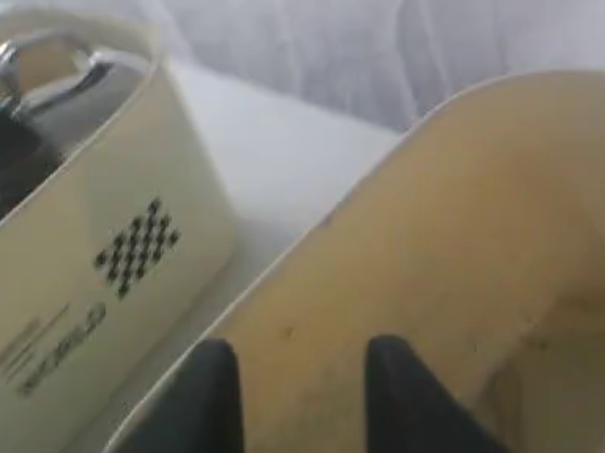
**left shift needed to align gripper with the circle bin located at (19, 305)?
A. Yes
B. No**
A

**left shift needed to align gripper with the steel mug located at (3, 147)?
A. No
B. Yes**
B

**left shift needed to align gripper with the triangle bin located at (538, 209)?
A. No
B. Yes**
A

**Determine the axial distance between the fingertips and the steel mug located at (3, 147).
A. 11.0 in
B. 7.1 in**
A

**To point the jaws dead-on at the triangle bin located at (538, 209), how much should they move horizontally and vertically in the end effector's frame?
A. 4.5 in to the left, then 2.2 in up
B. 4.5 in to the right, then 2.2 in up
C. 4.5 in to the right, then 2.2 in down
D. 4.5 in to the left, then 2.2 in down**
C

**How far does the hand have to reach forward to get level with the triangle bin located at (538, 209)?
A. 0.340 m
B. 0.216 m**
B

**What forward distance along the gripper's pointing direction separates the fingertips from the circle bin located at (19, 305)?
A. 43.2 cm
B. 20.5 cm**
B

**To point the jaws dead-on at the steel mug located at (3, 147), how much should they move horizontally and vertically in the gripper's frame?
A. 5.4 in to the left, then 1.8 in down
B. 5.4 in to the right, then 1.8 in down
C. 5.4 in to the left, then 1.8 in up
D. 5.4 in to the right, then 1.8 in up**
A

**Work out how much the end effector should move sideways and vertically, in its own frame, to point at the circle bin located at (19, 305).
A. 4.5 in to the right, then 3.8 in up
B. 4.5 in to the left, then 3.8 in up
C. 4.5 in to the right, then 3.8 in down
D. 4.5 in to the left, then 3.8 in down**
D

